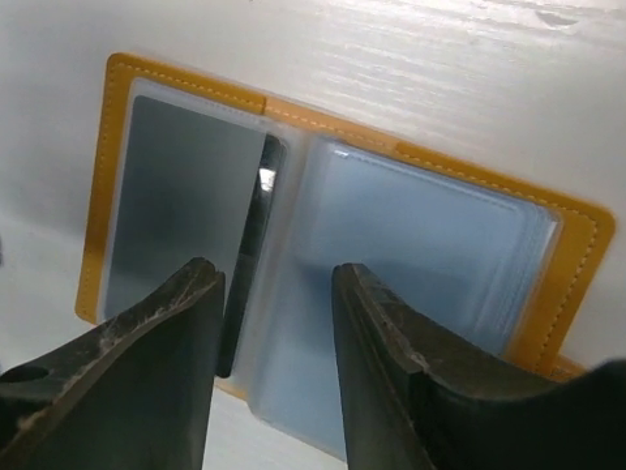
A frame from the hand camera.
Measured left/right from the fingertips, the card holder at (245, 182) sits 0.4 in left.
Measured from the camera, the card holder at (245, 182) is 7.1 in away.
